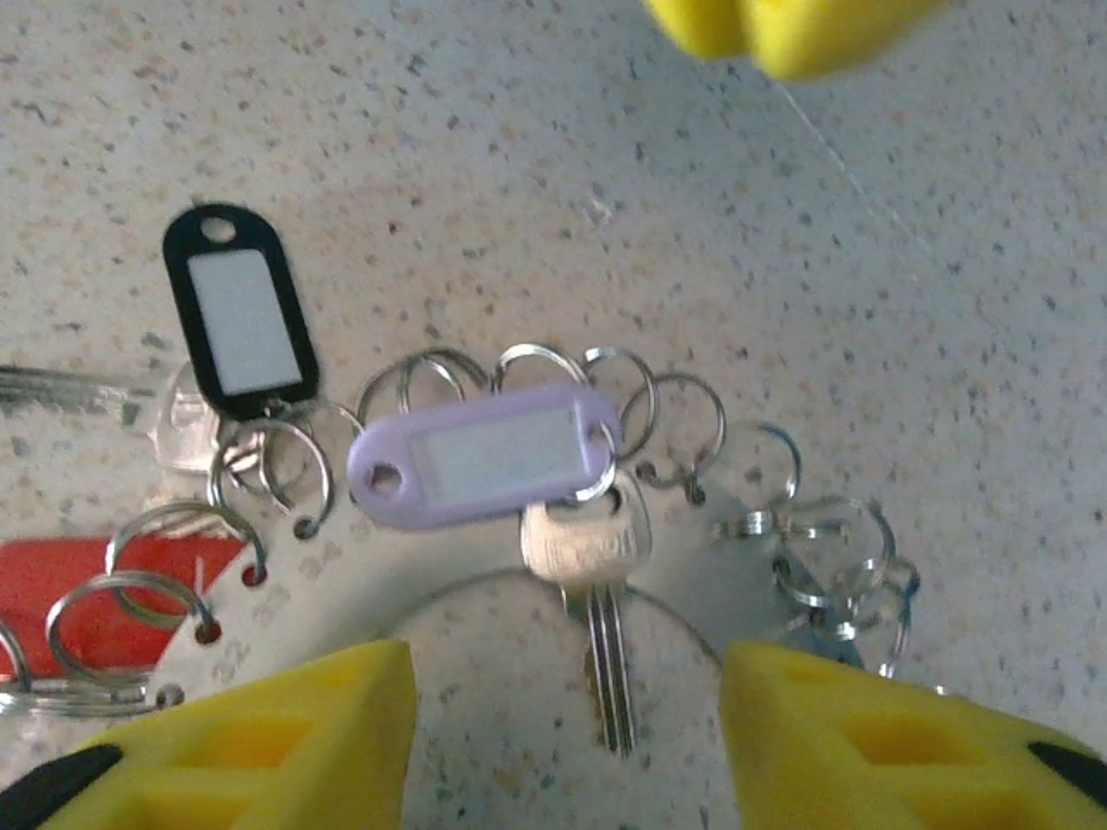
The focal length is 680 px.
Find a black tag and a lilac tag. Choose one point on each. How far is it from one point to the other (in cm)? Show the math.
Black tag: at (244, 319), depth ≈ 13.6 cm
Lilac tag: at (486, 453), depth ≈ 12.5 cm
Difference across the image ≈ 5.7 cm
Depth difference = 13.6 − 12.5 = 1.1 cm
Total distance = √(difference across the image² + depth difference²) = √(5.7² + 1.1²) = 5.8 cm
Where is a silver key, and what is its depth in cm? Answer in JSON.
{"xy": [588, 561], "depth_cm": 13.3}
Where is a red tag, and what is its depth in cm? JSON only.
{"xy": [52, 597], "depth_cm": 11.6}
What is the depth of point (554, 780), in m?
0.12
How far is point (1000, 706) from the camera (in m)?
0.14
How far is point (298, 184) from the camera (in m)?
0.15
